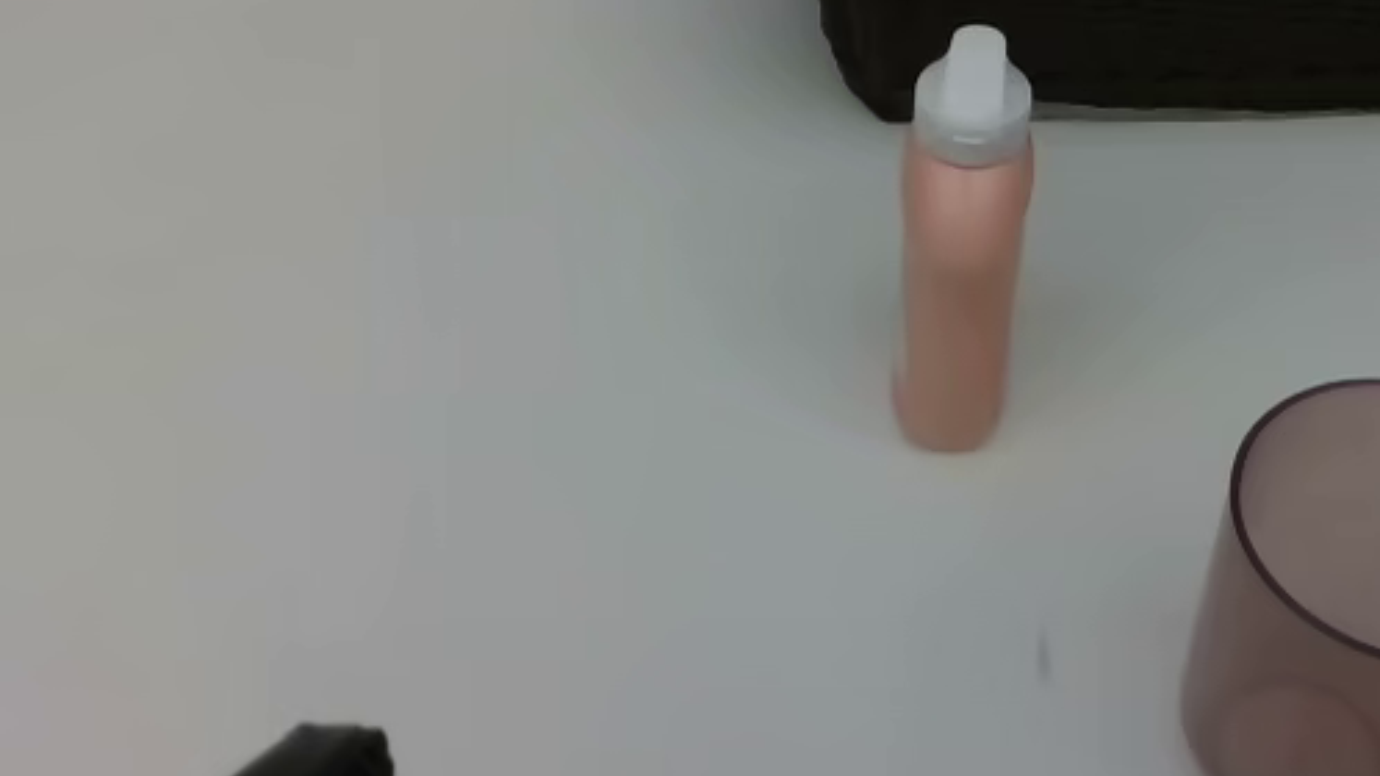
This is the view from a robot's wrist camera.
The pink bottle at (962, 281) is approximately 3.0 cm in width.
